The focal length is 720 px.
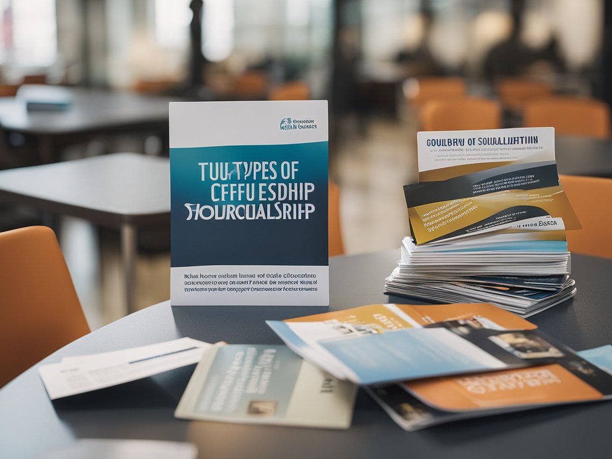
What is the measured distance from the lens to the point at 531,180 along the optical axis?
133 centimetres

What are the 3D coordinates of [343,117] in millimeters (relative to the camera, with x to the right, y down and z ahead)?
(597, -1777, 11441)

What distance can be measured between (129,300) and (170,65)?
11327mm

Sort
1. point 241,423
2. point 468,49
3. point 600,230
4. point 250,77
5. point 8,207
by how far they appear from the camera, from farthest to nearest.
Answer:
point 468,49 > point 250,77 > point 8,207 > point 600,230 > point 241,423

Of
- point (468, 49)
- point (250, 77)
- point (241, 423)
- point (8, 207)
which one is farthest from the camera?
point (468, 49)

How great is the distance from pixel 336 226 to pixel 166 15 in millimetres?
11997

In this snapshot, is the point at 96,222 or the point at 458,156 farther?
the point at 96,222

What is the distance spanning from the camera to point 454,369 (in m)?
0.93

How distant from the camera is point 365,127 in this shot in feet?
39.0

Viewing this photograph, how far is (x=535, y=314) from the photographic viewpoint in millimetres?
1250

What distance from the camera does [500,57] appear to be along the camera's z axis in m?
11.0

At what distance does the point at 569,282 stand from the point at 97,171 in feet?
6.48

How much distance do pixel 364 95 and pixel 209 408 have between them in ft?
43.5

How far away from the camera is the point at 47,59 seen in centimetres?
1247

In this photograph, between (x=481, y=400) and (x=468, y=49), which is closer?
(x=481, y=400)

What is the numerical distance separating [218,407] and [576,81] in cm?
975

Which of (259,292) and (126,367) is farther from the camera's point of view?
(259,292)

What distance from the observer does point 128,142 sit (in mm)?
9470

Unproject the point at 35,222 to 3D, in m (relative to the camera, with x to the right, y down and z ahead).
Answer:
(-1.66, -0.04, 4.44)

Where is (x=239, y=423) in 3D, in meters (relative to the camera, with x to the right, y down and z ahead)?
(-0.08, 0.24, 0.88)

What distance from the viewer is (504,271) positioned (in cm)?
132

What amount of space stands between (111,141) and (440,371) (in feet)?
15.9

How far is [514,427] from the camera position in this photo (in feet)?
2.86
